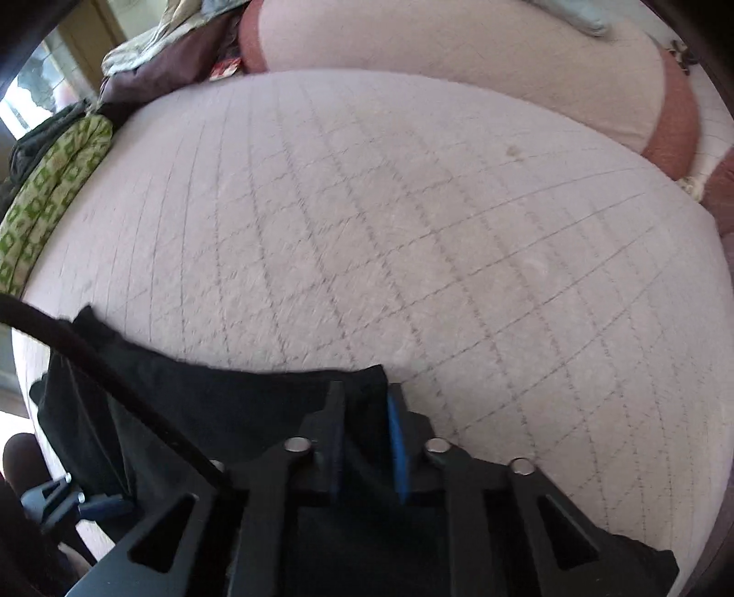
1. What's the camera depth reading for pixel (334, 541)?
10.3 cm.
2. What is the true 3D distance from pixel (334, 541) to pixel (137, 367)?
16.4 cm.
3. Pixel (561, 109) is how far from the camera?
22.4 cm.
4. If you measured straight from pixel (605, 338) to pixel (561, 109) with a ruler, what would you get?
31.2 cm.
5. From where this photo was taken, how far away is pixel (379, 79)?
26.2 cm.
